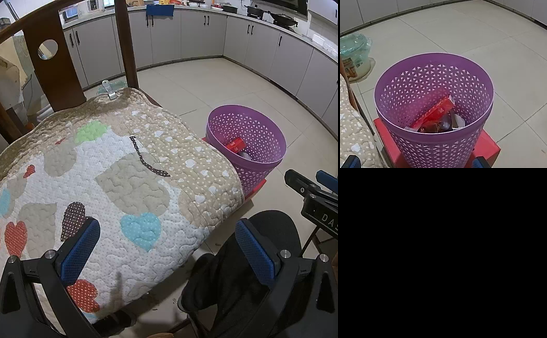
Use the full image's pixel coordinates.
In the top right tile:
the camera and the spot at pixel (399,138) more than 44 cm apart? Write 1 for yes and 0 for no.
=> 0
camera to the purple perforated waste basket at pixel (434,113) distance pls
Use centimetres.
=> It's about 41.8 cm away.
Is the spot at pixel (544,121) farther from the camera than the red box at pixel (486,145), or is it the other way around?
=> The spot at pixel (544,121), by depth.
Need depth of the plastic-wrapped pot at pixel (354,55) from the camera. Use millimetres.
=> The plastic-wrapped pot at pixel (354,55) sits about 883 mm away.
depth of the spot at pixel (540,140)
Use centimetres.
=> About 68.6 cm.
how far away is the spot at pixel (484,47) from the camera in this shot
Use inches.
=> It's about 48.7 in away.
